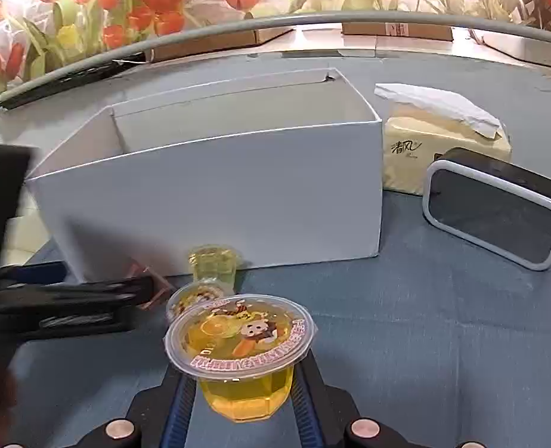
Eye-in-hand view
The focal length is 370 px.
[request] Can you tell how far the orange jelly cup at <240, 360> is from the camera, in cm? Leave out the unit.
[reply] 9.5
[request] So how far away from us is the blue table at <455, 360> in this picture, in cm? Leave out the unit.
[reply] 21.2
[request] Tell me the distance between the camera and the surface at <19, 181>. Measure in cm. Leave out the unit.
[reply] 15.4
[request] Estimate, in the real 3D scene, the distance from the blue table at <455, 360> to the orange jelly cup at <240, 360>. Measure in cm. Leave out the unit.
[reply] 18.2
